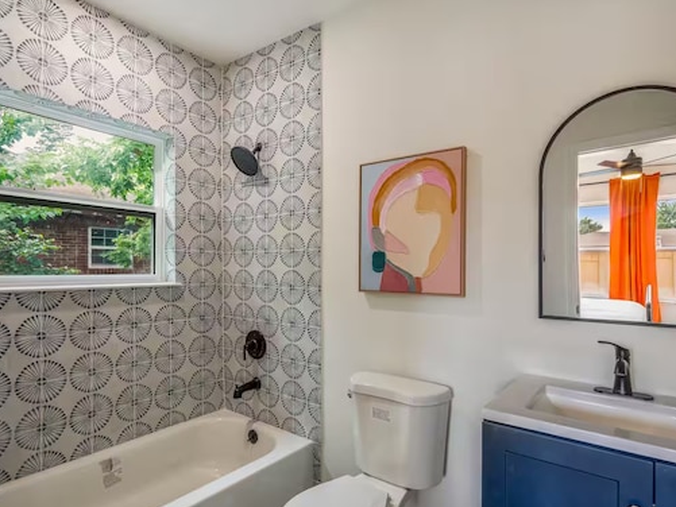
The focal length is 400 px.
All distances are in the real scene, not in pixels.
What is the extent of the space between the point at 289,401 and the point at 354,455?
481 mm

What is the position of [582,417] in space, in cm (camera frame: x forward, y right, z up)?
(135, 84, -56)

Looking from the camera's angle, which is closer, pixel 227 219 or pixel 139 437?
pixel 139 437

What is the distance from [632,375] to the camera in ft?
4.43

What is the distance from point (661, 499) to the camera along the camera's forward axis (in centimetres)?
96

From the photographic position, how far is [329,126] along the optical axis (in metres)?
2.15

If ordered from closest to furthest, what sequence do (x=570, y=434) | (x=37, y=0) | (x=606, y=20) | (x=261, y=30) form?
(x=570, y=434) → (x=606, y=20) → (x=37, y=0) → (x=261, y=30)

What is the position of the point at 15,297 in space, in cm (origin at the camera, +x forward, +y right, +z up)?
(175, -141, -19)

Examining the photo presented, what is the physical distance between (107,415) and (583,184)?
2419 millimetres

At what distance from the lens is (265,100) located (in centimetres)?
242

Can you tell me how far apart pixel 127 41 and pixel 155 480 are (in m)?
2.39

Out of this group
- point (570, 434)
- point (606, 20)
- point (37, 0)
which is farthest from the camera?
point (37, 0)

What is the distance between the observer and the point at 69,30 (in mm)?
1955

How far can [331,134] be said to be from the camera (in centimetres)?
214

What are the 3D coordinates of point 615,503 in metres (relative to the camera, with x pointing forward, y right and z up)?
(1.02, 0.73, -0.65)

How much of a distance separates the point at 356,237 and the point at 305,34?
3.95ft

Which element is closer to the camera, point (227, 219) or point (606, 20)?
point (606, 20)

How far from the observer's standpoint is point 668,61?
132 centimetres

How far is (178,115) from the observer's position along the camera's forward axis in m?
2.41

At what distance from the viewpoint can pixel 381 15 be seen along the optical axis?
6.50 ft

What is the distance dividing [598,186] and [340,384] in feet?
4.79

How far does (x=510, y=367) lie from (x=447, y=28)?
148 cm

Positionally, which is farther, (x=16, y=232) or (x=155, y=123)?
(x=155, y=123)
